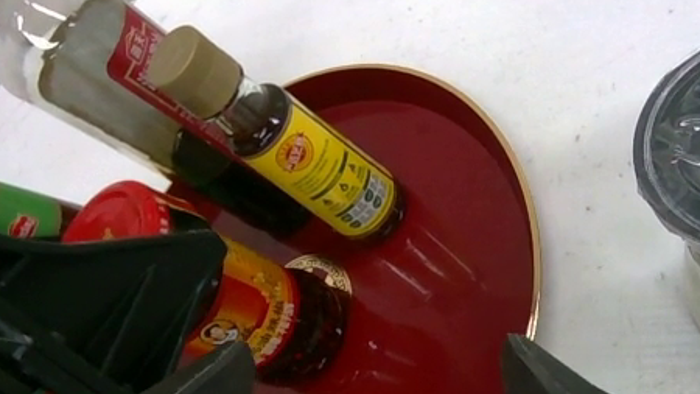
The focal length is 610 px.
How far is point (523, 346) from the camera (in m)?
0.13
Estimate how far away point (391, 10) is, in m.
0.41
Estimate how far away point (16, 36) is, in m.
0.24
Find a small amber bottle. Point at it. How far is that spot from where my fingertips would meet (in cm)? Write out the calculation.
Where the fingertips would meet: at (375, 351), depth ≈ 14.9 cm
Small amber bottle: at (288, 145), depth ≈ 27.0 cm
Forward = object depth − fingertip depth = 27.0 − 14.9 = 12.1 cm
Right of the fingertips ≈ -4.3 cm
Down from the fingertips ≈ -7.5 cm
Total distance = √(forward² + right² + down²) = √(12.1² + (-4.3)² + (-7.5)²) = 14.9 cm
